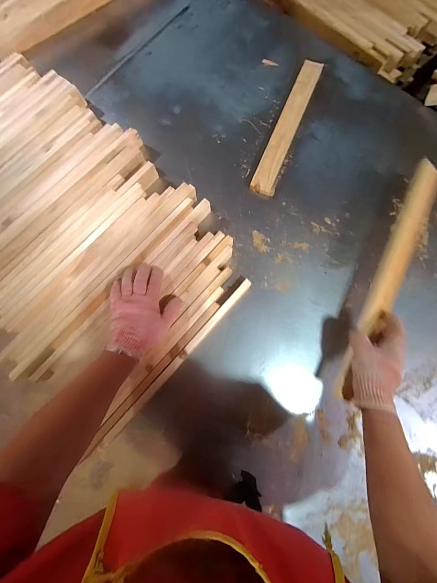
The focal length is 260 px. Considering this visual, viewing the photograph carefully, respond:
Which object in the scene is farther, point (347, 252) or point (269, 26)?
point (269, 26)

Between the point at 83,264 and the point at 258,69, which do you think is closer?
the point at 83,264

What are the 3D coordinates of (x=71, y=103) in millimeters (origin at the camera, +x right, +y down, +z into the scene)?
(-351, -453, 611)

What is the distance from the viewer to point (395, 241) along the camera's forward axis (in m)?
0.493

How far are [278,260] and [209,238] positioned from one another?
0.546 feet

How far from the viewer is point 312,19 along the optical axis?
2.298ft

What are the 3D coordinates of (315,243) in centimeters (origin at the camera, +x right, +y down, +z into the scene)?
(22.7, -11.3, 58.3)

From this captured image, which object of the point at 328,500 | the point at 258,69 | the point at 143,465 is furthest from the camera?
the point at 143,465

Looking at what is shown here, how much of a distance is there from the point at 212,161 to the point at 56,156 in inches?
14.33

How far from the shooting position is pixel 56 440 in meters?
0.341

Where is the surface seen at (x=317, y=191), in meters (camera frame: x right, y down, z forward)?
(0.242, -0.244, 0.602)

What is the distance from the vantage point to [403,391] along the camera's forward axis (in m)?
0.533

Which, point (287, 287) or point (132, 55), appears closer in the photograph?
point (287, 287)

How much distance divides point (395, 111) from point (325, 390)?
0.710 m

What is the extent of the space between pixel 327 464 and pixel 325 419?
83mm

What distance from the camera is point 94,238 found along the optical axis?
1.843ft

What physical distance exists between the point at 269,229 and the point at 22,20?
34.78 inches

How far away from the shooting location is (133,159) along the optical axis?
1.941 feet

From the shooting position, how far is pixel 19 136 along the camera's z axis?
2.018ft

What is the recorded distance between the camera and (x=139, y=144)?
61.7 cm

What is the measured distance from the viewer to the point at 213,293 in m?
0.523

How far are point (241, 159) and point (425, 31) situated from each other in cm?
72.6

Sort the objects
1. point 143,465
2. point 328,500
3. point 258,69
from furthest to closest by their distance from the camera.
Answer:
1. point 143,465
2. point 258,69
3. point 328,500
